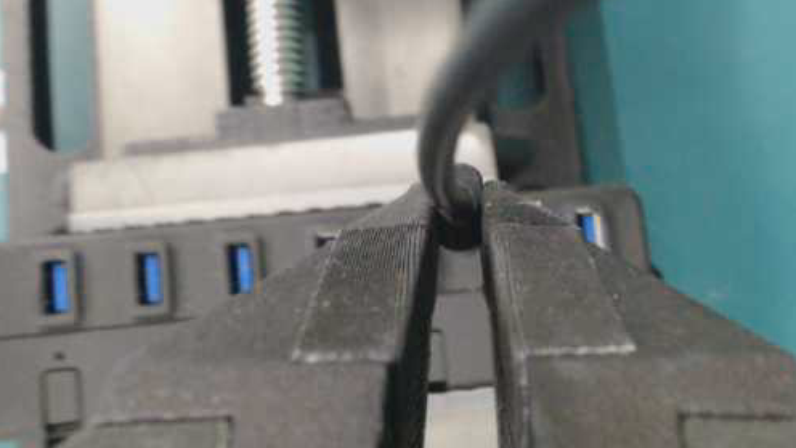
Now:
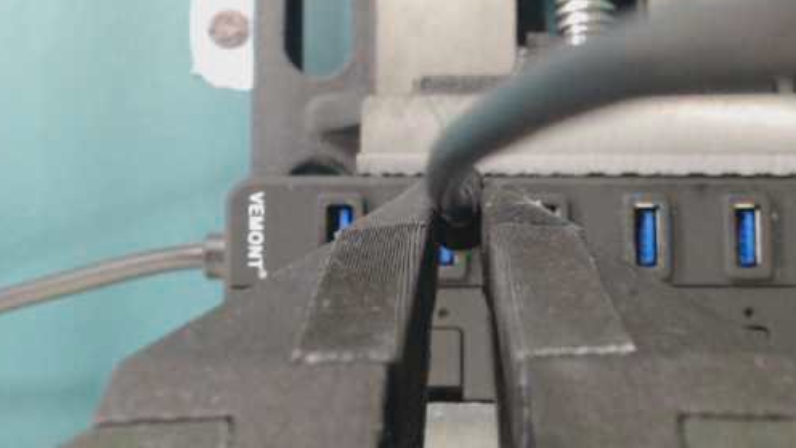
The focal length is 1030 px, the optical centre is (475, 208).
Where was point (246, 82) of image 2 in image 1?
[1, 165]
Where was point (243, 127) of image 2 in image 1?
[1, 206]
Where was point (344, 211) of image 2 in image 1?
[57, 265]
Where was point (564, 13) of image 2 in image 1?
[256, 76]
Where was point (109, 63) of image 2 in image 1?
out of view
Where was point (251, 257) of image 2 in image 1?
out of view
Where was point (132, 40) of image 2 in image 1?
out of view
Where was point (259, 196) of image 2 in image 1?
out of view
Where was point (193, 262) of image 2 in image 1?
out of view
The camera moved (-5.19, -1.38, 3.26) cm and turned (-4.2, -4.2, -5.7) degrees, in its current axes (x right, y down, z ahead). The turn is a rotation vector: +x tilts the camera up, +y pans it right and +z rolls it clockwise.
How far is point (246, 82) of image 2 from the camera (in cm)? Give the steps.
In image 1: (1, 165)
Lens distortion: small
Corrected for the turn = (1, 165) rotated by (4.2, 4.2, 5.7) degrees = (97, 49)
Parallax in x = 97 − 246 = -149 px
Pixels from centre = 97 − 475 = -378 px
Depth = (focal length × move right − pixels from centre × move ahead) ÷ parallax = (1030 × (-5.19) − (-378) × 3.26) ÷ (-149) = (-5345.7 − (-1232.28)) ÷ (-149) = -4113.42 ÷ (-149) = 27.6 cm
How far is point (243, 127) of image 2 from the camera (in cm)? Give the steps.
In image 1: (1, 206)
Lens distortion: small
Corrected for the turn = (1, 206) rotated by (4.2, 4.2, 5.7) degrees = (94, 89)
Parallax in x = 94 − 243 = -149 px
Pixels from centre = 94 − 475 = -381 px
Depth = (focal length × move right − pixels from centre × move ahead) ÷ parallax = (1030 × (-5.19) − (-381) × 3.26) ÷ (-149) = (-5345.7 − (-1242.06)) ÷ (-149) = -4103.64 ÷ (-149) = 27.5 cm
